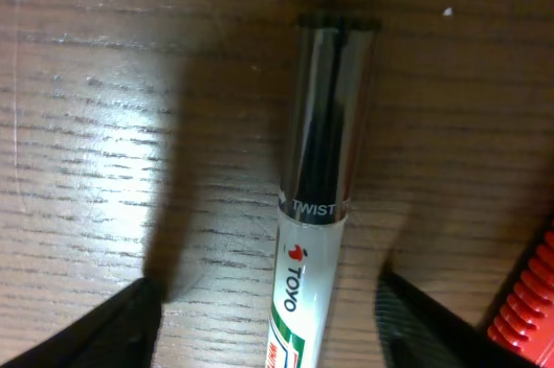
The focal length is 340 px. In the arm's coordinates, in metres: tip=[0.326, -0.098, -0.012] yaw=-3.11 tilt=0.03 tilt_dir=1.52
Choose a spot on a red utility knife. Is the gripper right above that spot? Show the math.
Red utility knife: pixel (549, 325)
Going straight down, the gripper lands at: (267, 302)
Error right in the image ≈ 0.069 m
Error up in the image ≈ 0.004 m
Image right, in the arm's axes = (cos(yaw), sin(yaw)) = (cos(-3.11), sin(-3.11)) = (-1.000, -0.032)
Image up, in the arm's axes = (-sin(yaw), cos(yaw)) = (0.032, -1.000)
Move = error right · image right + error up · image up = 0.069 · (-1.000, -0.032) + 0.004 · (0.032, -1.000) = (-0.069, -0.006) m
New position = tip + move = (0.326, -0.098) + (-0.069, -0.006) = (0.257, -0.104) m
Distance to move = √((-0.069)² + (-0.006)²) = 0.069 m
Lined up (within 0.02 m)? 0.069 ≥ 0.02, so no
